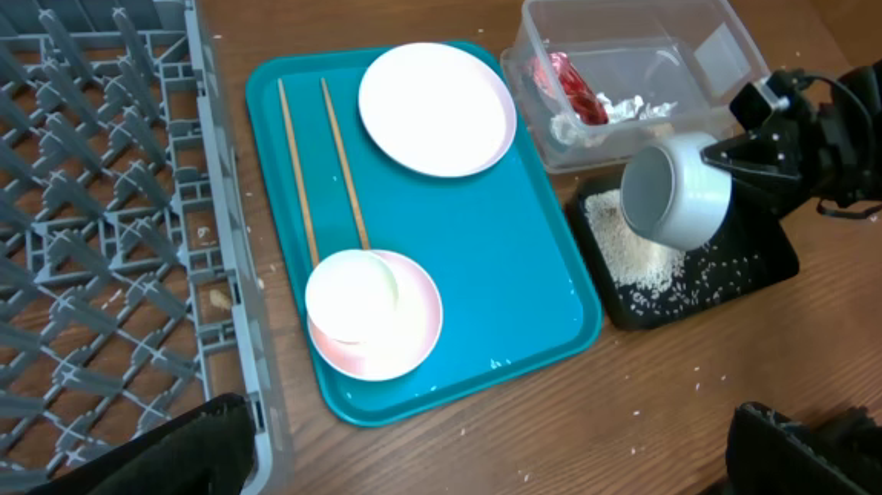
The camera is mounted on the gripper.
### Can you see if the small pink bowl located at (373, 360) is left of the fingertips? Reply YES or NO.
YES

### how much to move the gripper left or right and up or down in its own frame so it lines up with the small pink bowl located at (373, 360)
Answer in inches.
4.1 inches left, then 8.3 inches down

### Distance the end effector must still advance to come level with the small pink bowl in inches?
Approx. 10.9 inches

